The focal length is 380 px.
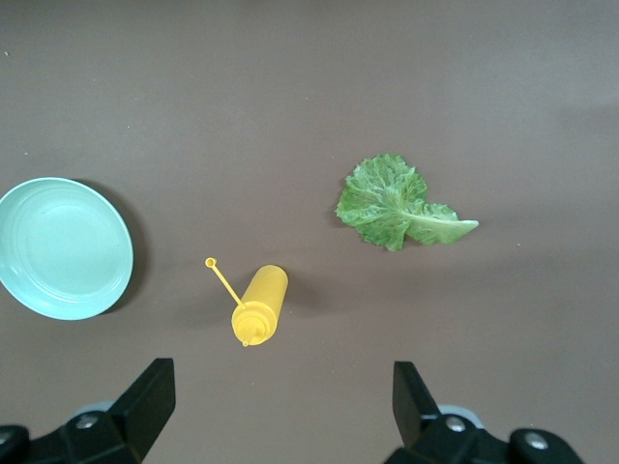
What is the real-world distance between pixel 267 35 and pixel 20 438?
475mm

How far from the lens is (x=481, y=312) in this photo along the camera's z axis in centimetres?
52.7

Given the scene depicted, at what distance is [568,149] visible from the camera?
0.480m

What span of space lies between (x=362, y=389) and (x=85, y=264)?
1.441 feet

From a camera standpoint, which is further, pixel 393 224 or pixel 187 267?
pixel 187 267

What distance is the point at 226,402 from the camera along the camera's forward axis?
0.570 m

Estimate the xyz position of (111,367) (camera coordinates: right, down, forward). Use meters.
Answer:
(-0.304, 0.204, 0.564)

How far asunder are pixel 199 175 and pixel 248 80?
0.138 meters

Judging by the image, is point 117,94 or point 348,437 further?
point 348,437

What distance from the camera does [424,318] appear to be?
53.2cm

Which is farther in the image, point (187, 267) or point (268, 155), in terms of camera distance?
point (187, 267)

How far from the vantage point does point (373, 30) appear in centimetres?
46.0

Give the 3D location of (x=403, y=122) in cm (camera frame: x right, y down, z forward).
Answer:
(11.8, -14.3, 48.0)

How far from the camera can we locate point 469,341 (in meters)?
0.537

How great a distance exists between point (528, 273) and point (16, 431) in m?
0.559

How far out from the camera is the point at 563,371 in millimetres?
542

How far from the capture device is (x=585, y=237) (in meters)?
0.502

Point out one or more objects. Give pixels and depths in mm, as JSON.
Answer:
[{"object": "green lettuce leaf", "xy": [395, 205], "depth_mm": 481}]
